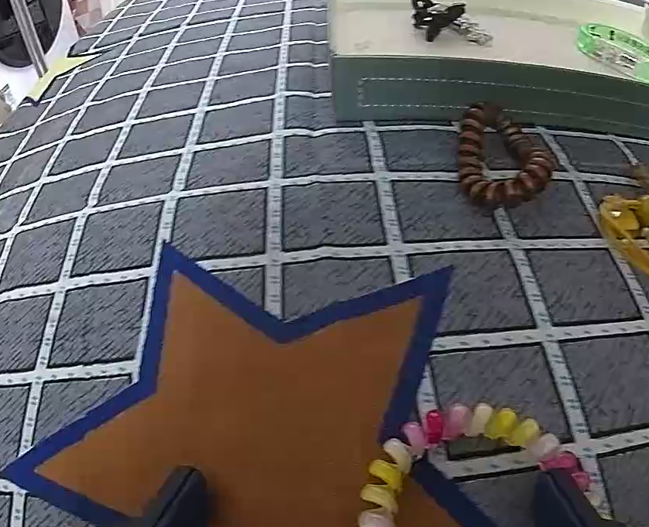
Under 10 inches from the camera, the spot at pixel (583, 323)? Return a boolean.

True

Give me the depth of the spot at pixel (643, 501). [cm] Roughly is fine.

Maybe 10 centimetres.

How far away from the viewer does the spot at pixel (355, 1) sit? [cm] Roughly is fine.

Approximately 35 centimetres.

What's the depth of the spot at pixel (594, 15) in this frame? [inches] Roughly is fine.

It's roughly 13 inches from the lens.

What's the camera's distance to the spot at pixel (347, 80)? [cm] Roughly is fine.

That's 20 centimetres.

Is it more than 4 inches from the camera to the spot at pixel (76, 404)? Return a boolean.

True

